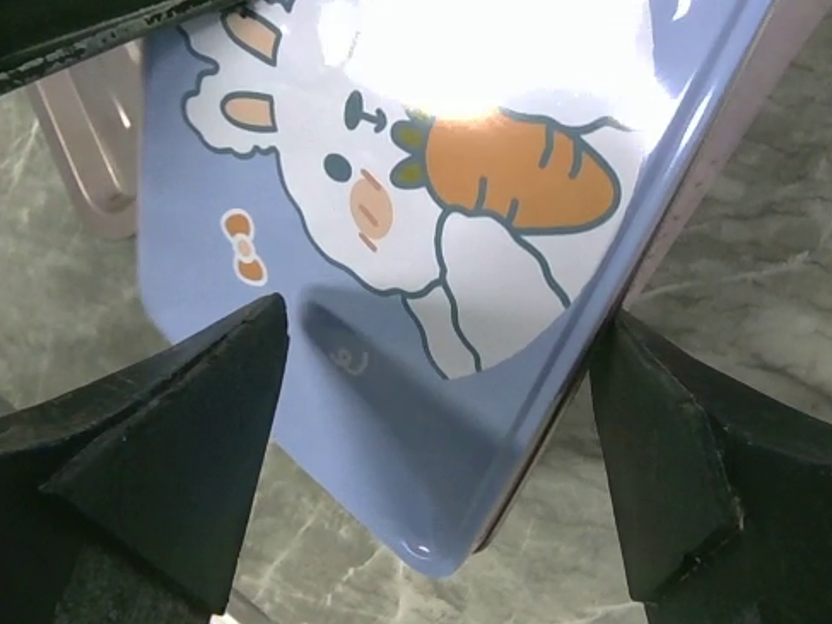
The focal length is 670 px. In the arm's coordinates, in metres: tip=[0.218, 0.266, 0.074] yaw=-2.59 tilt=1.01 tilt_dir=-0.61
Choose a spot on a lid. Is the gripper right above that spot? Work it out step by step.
Lid: pixel (431, 146)
Where the gripper would land: (433, 315)
Gap right in the image ≈ 0.016 m
Gap up in the image ≈ 0.034 m
Image right, in the arm's axes = (cos(yaw), sin(yaw)) = (cos(-2.59), sin(-2.59)) = (-0.852, -0.524)
Image up, in the arm's axes = (-sin(yaw), cos(yaw)) = (0.524, -0.852)
Move = gap right × image right + gap up × image up = 0.016 × (-0.852, -0.524) + 0.034 × (0.524, -0.852) = (0.004, -0.037) m
New position = tip + move = (0.218, 0.266) + (0.004, -0.037) = (0.222, 0.229) m
Distance to move = √(0.004² + (-0.037)²) = 0.037 m
Lined up (within 0.02 m)? 0.037 ≥ 0.02, so no
